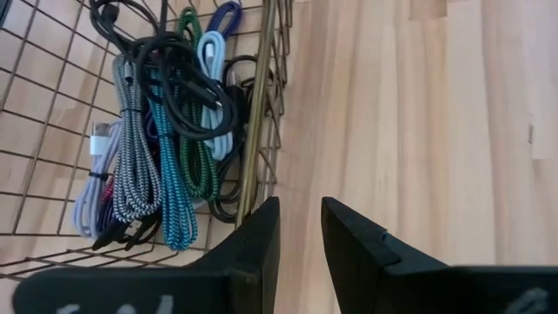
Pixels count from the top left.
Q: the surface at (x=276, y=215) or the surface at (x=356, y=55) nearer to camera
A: the surface at (x=276, y=215)
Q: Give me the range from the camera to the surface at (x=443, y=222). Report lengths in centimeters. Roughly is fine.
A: 19 cm
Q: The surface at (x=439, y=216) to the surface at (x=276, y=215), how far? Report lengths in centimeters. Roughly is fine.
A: 15 cm
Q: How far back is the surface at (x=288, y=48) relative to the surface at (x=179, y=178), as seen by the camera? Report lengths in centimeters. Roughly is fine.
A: 4 cm
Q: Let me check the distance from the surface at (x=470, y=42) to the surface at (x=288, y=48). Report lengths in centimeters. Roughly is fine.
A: 14 cm
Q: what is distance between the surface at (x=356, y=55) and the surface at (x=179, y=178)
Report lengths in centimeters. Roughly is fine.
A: 17 cm
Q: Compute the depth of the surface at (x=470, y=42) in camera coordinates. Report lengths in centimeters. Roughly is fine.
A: 21 cm
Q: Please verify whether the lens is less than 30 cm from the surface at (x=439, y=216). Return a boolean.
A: true
